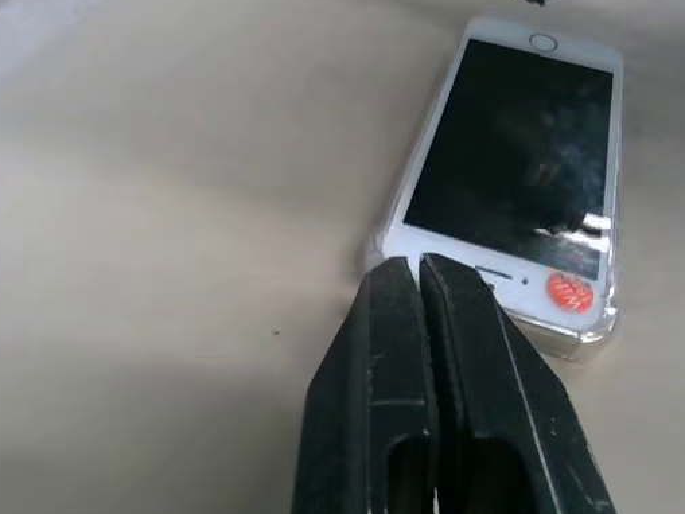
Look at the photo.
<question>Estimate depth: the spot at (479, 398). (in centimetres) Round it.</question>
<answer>6 centimetres</answer>
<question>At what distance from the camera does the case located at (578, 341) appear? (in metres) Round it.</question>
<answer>0.12 metres</answer>
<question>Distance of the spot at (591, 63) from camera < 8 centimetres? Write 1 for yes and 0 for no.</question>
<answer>0</answer>
